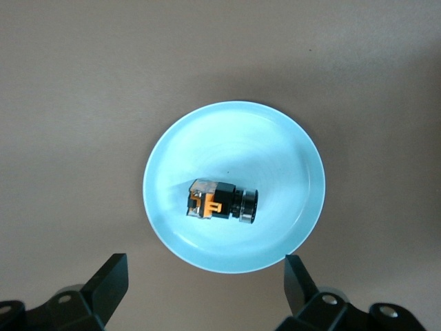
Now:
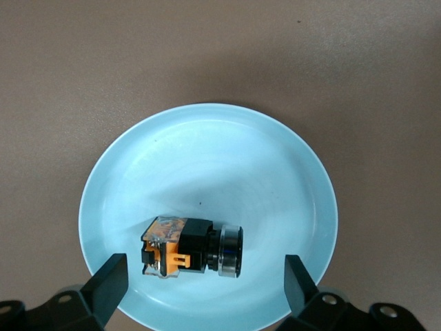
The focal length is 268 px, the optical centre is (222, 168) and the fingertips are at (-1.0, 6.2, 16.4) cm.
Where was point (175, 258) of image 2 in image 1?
[211, 205]
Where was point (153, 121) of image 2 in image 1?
[202, 110]
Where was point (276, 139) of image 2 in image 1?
[287, 131]
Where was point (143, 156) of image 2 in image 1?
[192, 135]
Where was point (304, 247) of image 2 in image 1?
[299, 211]
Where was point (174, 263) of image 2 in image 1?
[210, 208]
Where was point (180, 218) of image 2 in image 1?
[212, 181]
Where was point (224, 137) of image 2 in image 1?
[251, 126]
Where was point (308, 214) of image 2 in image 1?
[304, 188]
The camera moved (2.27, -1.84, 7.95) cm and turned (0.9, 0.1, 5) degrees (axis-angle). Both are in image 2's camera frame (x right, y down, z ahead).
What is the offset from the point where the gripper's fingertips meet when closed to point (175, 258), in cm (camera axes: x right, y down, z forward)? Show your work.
Same point in image 1: (211, 205)
Lens distortion: small
With the camera's turn undone = (211, 205) rotated by (-0.9, -0.1, -5) degrees = (214, 210)
Shift in y = 210 - 258 = -48 px
Pixels from centre = 210 - 168 = 42 px
Depth = (focal length * move down - pixels from centre * move ahead) / shift = (268 * (-1.84) - 42 * 7.95) / (-48) = (-493.12 - 333.9) / (-48) = -827.02 / (-48) = 17.2 cm
Right of the camera = (x - centre x) * depth / focal length = (175 - 222) * 17.2 / 268 = -3.0 cm
Down from the camera = (y - centre y) * depth / focal length = (258 - 168) * 17.2 / 268 = 5.8 cm
Offset = (right, down, depth) - fingertips = (-3.0, 5.8, 17.2) - (-1.0, 6.2, 16.4) = (-2.0, -0.4, 0.8) cm
Between the fingers? maybe
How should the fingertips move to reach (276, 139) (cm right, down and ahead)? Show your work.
Same point in image 1: (287, 131)
Lens distortion: small
With the camera's turn undone = (287, 131) rotated by (-0.9, -0.1, -5) degrees = (283, 130)
Shift in y = 130 - 139 = -9 px, too small to triangulate
Depth by eye ≈ 18.5 cm
Right of the camera = (x - centre x) * depth / focal length = (276 - 222) * 18.5 / 268 = 3.7 cm
Down from the camera = (y - centre y) * depth / focal length = (139 - 168) * 18.5 / 268 = -2.0 cm
Offset = (right, down, depth) - fingertips = (3.7, -2.0, 18.5) - (-1.0, 6.2, 16.4) = (4.7, -8.2, 2.1) cm
Between the fingers? no
